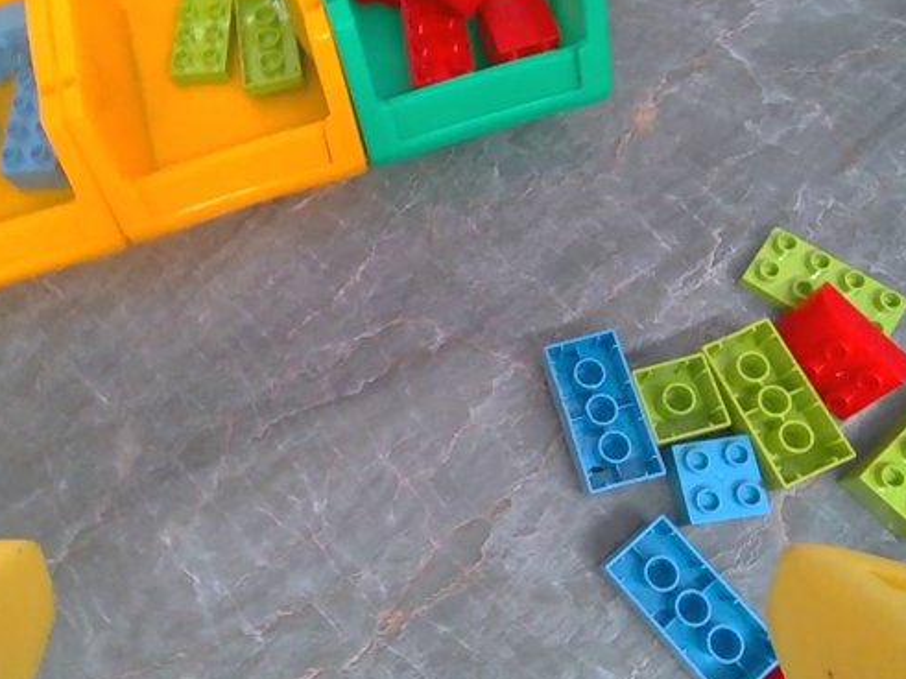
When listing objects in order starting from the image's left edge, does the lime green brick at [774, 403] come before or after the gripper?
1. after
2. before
1
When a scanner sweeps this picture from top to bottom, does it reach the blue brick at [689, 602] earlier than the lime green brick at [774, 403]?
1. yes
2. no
2
